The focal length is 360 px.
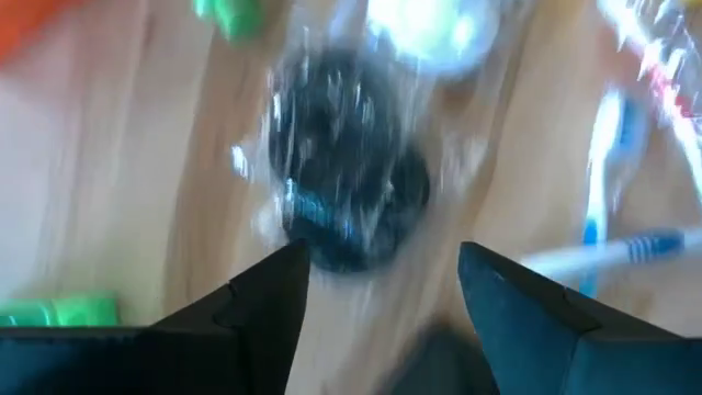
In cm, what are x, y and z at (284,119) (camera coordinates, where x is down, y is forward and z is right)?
(-5.0, 21.6, -4.2)

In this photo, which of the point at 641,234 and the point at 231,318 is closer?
the point at 231,318

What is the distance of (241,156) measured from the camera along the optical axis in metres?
0.220

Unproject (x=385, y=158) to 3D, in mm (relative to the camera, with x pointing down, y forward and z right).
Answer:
(-24, 207, 19)

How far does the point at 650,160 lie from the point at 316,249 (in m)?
0.197

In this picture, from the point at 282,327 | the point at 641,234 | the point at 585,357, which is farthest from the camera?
the point at 641,234

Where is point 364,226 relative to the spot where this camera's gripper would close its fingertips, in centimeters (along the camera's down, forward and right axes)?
(-0.4, 9.9, -0.3)

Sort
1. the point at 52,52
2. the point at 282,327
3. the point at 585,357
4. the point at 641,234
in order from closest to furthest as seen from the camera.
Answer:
the point at 585,357
the point at 282,327
the point at 641,234
the point at 52,52

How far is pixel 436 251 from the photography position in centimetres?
21.7

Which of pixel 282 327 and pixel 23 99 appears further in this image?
pixel 23 99

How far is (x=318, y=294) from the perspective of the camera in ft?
0.734

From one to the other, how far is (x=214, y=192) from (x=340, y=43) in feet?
0.393

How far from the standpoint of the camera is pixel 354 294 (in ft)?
0.729

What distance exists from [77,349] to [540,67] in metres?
0.236

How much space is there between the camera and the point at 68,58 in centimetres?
22.2

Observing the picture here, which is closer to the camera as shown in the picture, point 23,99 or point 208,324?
point 208,324

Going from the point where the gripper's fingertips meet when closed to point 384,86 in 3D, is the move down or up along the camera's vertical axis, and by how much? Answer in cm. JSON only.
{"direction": "up", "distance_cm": 8.7}

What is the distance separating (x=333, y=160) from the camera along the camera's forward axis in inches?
8.29

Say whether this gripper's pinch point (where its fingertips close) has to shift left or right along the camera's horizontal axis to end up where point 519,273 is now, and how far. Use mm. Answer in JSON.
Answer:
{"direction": "right", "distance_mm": 28}

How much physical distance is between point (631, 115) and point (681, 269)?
9.5cm

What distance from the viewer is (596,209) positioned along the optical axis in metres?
0.202

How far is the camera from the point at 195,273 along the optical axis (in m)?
0.228

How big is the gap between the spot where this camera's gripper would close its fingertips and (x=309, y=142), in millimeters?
123

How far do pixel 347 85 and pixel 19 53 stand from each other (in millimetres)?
210

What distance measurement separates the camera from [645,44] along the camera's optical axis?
188mm

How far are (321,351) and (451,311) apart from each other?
0.281 feet

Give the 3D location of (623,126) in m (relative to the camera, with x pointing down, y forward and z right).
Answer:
(-0.041, 0.197, 0.151)
